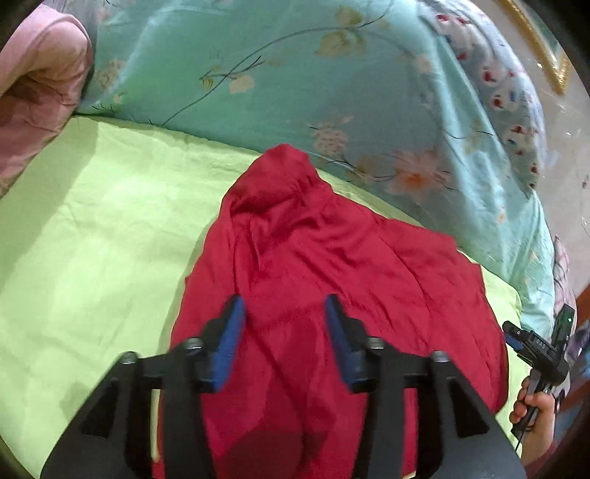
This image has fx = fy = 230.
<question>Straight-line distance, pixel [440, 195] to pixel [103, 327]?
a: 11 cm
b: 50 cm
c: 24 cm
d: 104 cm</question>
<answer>b</answer>
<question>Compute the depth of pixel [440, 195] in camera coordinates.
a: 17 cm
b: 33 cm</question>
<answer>b</answer>
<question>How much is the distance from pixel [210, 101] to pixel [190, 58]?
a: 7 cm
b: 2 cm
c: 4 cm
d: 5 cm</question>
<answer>a</answer>
